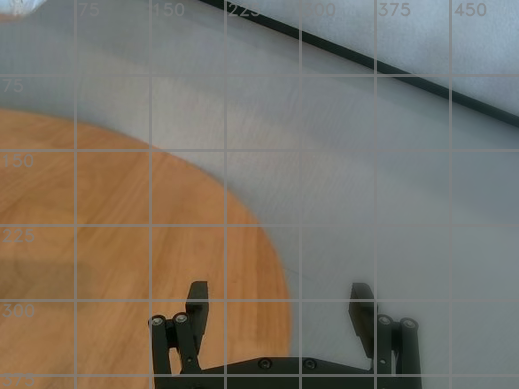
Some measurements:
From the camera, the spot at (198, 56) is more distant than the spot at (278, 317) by 170 millimeters.
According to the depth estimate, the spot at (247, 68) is 508 millimeters from the camera.
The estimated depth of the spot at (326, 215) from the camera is 565 millimeters.
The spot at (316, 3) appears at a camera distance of 437 millimeters.
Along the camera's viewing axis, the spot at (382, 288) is 589 millimeters out.
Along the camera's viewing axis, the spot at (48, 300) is 280 millimeters out.
